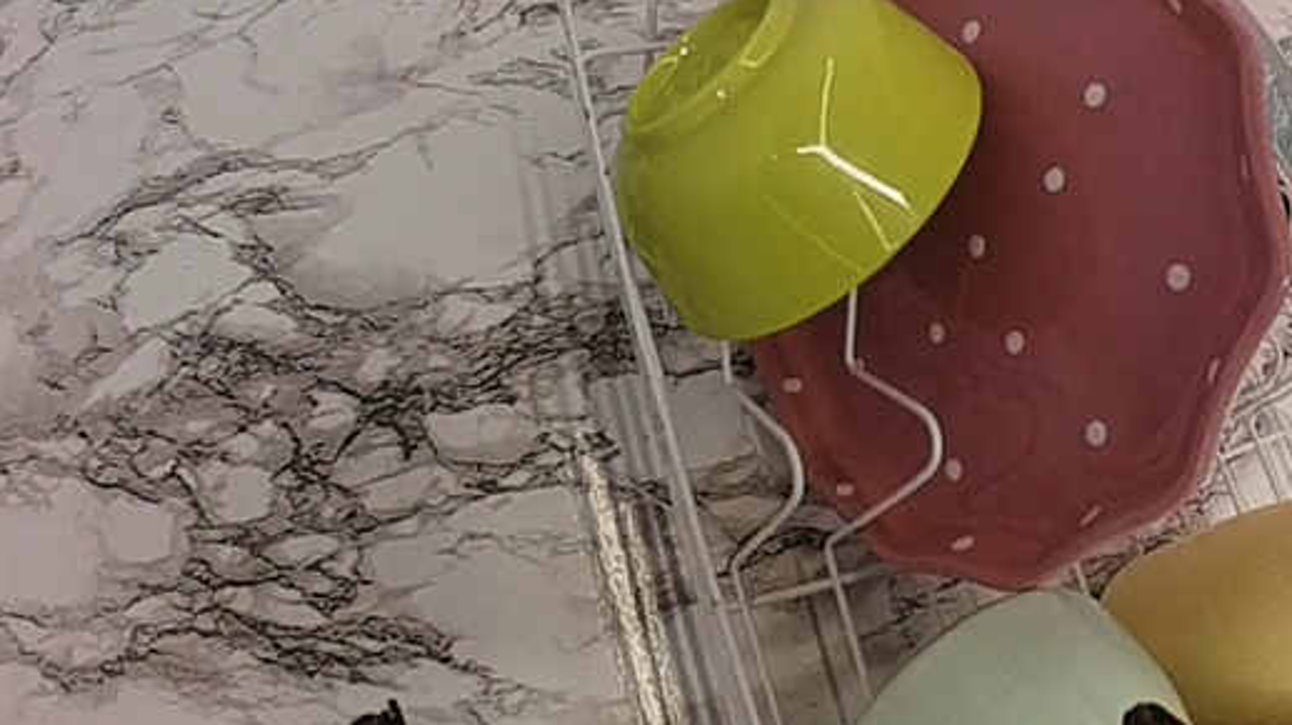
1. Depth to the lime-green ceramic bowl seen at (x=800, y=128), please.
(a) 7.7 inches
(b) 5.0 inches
a
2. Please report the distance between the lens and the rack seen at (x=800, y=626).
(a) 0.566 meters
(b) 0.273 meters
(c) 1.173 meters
b
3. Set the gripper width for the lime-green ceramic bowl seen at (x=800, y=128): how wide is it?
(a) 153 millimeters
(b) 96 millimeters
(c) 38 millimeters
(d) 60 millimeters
b
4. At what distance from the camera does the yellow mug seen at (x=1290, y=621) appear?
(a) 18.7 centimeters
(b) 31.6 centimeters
a
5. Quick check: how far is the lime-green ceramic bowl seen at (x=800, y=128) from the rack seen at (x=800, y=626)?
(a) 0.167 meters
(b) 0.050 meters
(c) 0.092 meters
a
